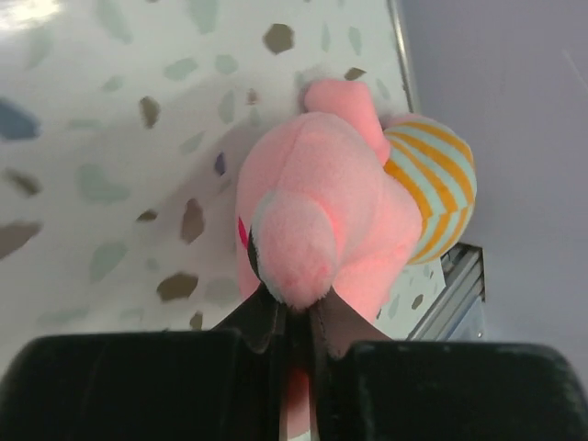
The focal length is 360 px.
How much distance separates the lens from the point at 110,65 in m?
0.14

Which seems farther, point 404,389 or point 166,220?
point 166,220

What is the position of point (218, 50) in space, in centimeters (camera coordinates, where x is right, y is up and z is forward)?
(-3.8, 8.0, 16.4)

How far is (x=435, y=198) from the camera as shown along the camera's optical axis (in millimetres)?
186

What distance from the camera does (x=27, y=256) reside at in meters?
0.14

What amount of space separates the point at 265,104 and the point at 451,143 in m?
0.11

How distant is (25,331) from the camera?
0.471 ft

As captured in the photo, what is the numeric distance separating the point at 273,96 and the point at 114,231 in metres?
0.10

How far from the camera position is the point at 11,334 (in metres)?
0.14

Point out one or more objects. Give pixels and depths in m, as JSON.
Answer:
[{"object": "pink toy", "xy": [322, 211], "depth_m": 0.113}]

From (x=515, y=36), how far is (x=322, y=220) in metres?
0.22

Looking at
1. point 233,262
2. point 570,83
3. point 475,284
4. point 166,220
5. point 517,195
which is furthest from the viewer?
point 475,284

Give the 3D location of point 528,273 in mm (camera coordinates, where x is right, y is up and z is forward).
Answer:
(235, -49, 370)

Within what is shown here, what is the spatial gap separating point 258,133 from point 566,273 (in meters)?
0.33

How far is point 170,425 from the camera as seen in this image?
2.9cm

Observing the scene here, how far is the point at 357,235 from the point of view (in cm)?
13.3

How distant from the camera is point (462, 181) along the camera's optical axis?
0.20 metres

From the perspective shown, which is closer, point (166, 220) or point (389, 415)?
point (389, 415)
